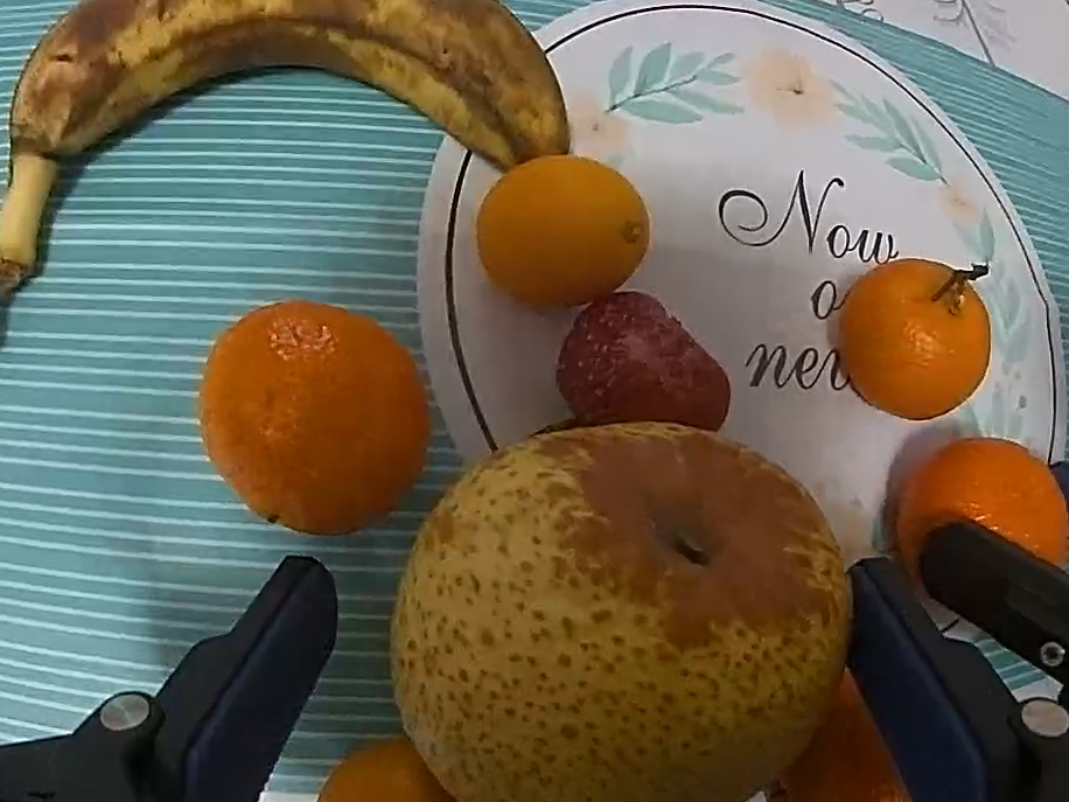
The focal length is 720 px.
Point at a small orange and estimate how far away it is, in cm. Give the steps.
Pixel: (561, 230)
Edges: (479, 260), (644, 200)
Apparent span = √((644 - 479)² + (260 - 200)²) = 176 px
Physical span ≈ 3.5 cm
Distance from the camera = focal length × physical span / apparent span = 720 × 3.5 / 176 = 14.3 cm
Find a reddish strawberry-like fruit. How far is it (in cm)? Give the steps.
Pixel: (641, 364)
Edges: (559, 354), (719, 363)
Apparent span = √((719 - 559)² + (363 - 354)²) = 160 px
Physical span ≈ 3.1 cm
Distance from the camera = focal length × physical span / apparent span = 720 × 3.1 / 160 = 13.9 cm
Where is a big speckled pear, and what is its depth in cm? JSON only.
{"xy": [623, 630], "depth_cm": 7.8}
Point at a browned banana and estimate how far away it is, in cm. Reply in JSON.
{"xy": [285, 35], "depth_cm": 14.2}
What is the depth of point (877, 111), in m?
0.211
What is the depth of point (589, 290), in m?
0.143
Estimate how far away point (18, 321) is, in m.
0.125
